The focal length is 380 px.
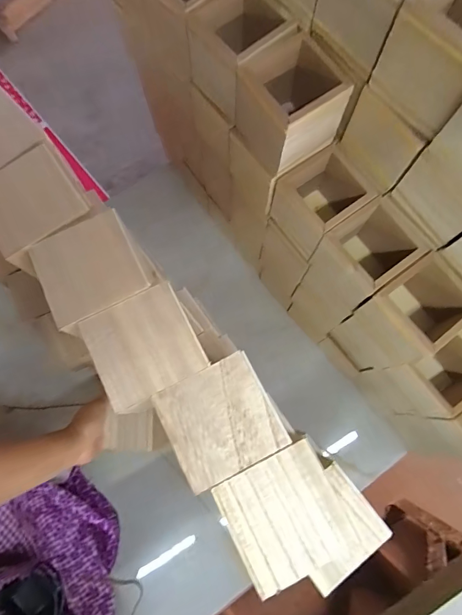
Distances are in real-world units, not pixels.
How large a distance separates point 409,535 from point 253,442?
1.116 metres

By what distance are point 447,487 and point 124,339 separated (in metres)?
1.240

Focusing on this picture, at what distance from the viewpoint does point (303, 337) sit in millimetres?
779

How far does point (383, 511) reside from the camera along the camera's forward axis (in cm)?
120.6

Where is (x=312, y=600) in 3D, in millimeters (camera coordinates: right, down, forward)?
(247, 895, 1129)

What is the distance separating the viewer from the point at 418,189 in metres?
0.434

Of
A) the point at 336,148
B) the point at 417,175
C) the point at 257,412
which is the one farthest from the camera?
the point at 336,148

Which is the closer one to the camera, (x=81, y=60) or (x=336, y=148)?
(x=336, y=148)

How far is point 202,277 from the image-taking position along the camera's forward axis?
86.2 cm

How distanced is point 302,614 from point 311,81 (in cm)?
136.5

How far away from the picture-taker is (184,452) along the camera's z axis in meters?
0.306

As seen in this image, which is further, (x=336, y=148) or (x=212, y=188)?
(x=212, y=188)

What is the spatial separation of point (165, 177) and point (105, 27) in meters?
1.157

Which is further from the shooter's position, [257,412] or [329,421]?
[329,421]

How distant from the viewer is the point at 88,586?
2.179 ft

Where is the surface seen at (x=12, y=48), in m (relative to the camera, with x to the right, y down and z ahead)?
(-0.853, -1.012, 1.487)

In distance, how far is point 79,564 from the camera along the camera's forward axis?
67.4 centimetres

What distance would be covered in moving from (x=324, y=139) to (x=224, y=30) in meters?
0.180

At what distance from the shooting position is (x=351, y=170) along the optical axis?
1.645 ft

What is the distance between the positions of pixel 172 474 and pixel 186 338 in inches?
19.60

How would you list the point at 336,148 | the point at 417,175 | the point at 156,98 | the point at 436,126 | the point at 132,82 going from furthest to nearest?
the point at 132,82, the point at 156,98, the point at 336,148, the point at 417,175, the point at 436,126

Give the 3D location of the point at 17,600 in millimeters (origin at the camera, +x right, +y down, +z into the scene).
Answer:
(-284, 392, 492)

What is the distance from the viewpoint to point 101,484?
2.389 feet
